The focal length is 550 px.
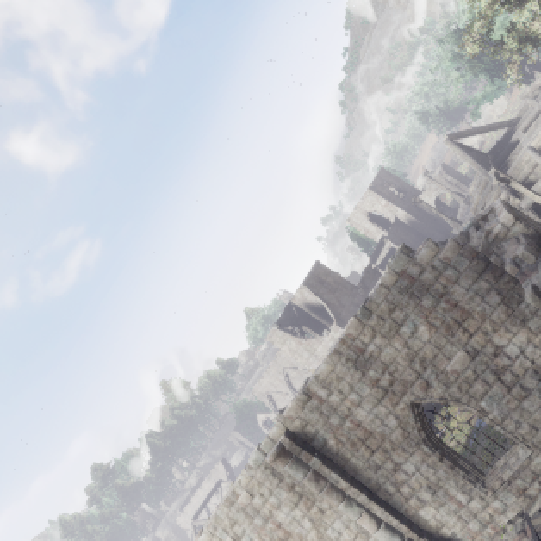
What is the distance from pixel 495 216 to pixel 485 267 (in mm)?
1434

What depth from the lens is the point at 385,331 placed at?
16640 millimetres

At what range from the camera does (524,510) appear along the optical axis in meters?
17.2

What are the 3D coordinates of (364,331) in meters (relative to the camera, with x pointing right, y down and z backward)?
(2.81, 1.63, -16.85)

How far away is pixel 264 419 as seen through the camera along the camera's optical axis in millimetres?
62374

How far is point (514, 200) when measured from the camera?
25.4 m

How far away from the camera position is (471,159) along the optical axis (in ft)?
97.3

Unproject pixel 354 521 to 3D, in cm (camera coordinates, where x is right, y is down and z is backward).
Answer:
(266, 757, -1893)

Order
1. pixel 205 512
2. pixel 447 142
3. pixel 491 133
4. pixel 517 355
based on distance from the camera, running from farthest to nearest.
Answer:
1. pixel 205 512
2. pixel 491 133
3. pixel 447 142
4. pixel 517 355

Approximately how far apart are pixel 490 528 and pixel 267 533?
7213 mm

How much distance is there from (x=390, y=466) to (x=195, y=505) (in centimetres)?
6323

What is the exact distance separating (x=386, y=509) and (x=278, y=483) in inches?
140

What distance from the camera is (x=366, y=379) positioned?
686 inches

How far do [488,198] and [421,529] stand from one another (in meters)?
17.8

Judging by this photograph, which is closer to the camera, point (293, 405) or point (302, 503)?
point (293, 405)

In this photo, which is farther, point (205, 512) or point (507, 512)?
point (205, 512)

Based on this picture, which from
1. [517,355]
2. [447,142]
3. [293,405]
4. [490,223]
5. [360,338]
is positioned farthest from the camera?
[447,142]

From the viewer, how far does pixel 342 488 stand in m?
18.6

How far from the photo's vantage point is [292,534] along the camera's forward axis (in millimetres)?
20282

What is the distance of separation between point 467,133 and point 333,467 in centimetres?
2164

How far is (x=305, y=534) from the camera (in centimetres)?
2013

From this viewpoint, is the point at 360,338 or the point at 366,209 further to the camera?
the point at 366,209

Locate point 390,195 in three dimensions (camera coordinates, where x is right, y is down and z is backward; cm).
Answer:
(1431, -932, -6459)
